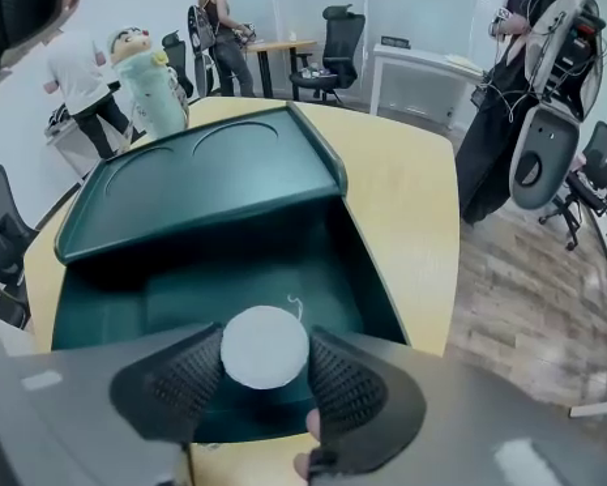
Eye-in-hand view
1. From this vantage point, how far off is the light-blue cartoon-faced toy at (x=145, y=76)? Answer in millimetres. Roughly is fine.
approx. 153 mm
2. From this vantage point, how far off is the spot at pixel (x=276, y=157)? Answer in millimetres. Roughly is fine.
approx. 140 mm
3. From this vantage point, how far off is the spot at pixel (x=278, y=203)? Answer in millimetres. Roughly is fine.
approx. 119 mm
